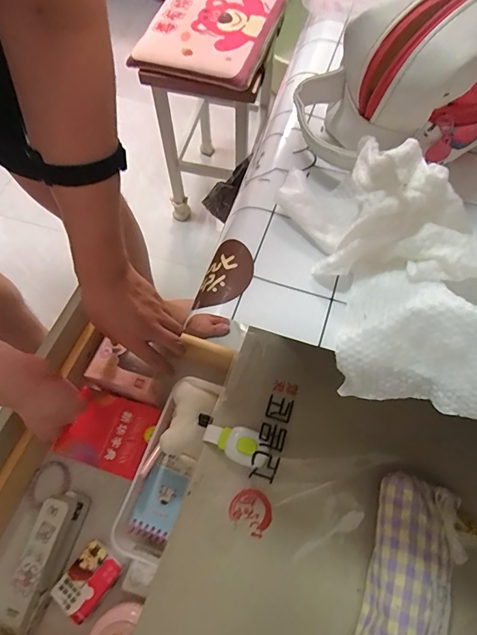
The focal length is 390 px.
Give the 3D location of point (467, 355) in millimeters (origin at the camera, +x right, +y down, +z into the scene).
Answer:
(108, 18, 186)

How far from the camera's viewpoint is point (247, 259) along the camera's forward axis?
9.11 inches

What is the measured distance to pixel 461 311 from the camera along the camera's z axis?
0.179 metres

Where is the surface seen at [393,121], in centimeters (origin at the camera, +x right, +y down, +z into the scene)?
(8.8, -11.1, 22.3)

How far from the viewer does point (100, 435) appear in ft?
1.813

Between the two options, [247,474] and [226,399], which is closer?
[247,474]

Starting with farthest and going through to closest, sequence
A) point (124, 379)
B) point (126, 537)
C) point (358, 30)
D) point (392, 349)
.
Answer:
1. point (124, 379)
2. point (126, 537)
3. point (358, 30)
4. point (392, 349)

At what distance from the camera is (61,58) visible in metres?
0.316

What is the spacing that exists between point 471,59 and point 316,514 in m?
0.419

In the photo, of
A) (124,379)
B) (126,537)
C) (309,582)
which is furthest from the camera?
(124,379)

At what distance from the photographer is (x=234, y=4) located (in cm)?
83.6

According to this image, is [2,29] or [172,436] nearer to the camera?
[2,29]

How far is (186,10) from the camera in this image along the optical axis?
2.704ft

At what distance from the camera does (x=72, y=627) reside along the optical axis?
0.501 metres

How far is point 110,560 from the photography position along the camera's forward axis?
1.638ft

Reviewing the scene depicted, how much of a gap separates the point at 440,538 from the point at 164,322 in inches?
15.13

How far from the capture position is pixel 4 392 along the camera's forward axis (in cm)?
37.9

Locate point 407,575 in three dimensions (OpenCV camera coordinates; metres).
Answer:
(0.153, 0.233, 0.356)

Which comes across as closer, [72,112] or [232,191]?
[72,112]

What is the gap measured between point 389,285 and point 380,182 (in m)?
0.053

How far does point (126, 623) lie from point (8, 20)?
0.591 m

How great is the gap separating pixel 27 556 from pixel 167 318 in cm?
32.6

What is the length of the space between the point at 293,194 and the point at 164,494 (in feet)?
1.402
